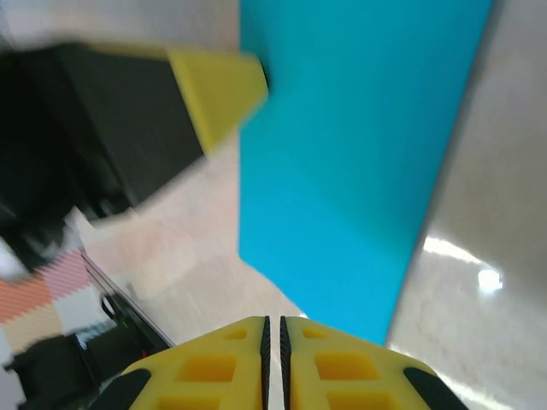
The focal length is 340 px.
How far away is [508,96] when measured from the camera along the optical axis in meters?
0.078

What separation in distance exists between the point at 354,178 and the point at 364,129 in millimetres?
18

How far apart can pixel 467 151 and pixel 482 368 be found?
0.069 m

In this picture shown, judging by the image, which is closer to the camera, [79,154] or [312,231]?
[79,154]

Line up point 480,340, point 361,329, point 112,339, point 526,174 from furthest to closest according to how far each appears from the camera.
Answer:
point 112,339, point 361,329, point 480,340, point 526,174

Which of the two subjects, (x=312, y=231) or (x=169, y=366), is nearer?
(x=169, y=366)

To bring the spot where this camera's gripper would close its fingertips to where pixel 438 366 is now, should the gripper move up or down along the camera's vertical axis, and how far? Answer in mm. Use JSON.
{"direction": "down", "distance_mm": 21}

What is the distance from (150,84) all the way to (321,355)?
0.300 feet

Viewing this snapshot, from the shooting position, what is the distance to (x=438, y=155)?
9.4 centimetres

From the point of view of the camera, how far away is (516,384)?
98mm

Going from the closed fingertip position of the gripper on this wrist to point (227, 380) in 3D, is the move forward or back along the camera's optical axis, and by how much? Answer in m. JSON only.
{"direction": "back", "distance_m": 0.026}

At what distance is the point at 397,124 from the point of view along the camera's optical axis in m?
0.100

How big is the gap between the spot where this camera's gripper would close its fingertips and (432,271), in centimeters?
5.5

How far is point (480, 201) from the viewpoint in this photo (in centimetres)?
9.0

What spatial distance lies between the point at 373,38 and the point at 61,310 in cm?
78.6

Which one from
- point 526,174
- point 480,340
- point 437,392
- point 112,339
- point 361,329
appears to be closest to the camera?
point 437,392

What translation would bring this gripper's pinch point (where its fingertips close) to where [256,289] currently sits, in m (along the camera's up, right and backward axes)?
(-0.013, -0.009, -0.102)

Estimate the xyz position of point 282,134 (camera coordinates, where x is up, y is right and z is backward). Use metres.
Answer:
(0.030, 0.005, -0.139)

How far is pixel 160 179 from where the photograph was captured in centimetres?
12.0

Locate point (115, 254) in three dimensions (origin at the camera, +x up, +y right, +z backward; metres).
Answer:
(-0.065, -0.206, -0.449)

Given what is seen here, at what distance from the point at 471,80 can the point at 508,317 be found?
66 mm

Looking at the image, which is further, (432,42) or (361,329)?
(361,329)

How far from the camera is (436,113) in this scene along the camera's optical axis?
0.091 meters

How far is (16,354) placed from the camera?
0.369 m

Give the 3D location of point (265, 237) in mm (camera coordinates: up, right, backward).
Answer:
(-16, -2, -172)

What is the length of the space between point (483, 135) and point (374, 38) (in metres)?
0.041

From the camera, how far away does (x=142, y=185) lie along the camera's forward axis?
0.120 metres
